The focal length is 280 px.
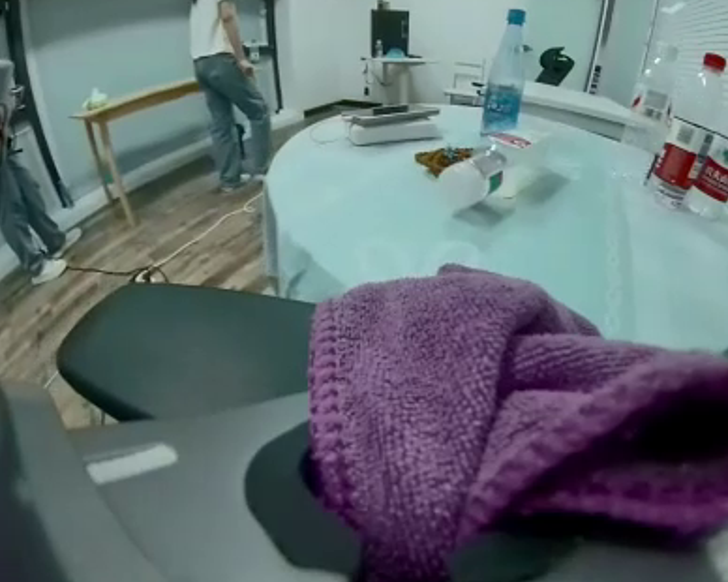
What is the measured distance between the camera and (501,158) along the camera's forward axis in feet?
0.790

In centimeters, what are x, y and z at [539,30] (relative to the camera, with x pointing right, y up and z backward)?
(169.6, 267.8, -177.2)

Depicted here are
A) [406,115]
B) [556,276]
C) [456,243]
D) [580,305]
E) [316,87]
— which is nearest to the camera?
[580,305]

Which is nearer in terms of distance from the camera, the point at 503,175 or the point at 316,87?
the point at 503,175

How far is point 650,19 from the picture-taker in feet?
1.588

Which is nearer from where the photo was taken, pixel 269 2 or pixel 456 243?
pixel 456 243

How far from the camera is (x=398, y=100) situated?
303.7 centimetres

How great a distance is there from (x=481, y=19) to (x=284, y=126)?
2656 millimetres

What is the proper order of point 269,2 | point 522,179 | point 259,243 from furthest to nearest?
point 269,2, point 259,243, point 522,179

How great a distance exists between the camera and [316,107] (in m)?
3.440

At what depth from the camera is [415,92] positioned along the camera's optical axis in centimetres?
303.4

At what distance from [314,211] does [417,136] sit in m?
0.265

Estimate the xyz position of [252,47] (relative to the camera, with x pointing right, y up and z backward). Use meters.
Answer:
(-1.492, 2.703, -2.594)

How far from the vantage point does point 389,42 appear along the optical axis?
218.3 cm

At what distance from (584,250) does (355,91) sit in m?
4.275

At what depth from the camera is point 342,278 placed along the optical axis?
20.3 centimetres

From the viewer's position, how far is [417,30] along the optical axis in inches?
97.44

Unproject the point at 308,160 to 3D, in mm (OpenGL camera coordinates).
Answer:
(-81, 172, -364)

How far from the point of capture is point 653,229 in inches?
8.00

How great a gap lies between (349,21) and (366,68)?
71.5cm

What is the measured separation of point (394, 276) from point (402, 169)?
0.631ft

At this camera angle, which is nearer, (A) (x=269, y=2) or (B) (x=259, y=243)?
(B) (x=259, y=243)

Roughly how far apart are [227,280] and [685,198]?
1529 mm
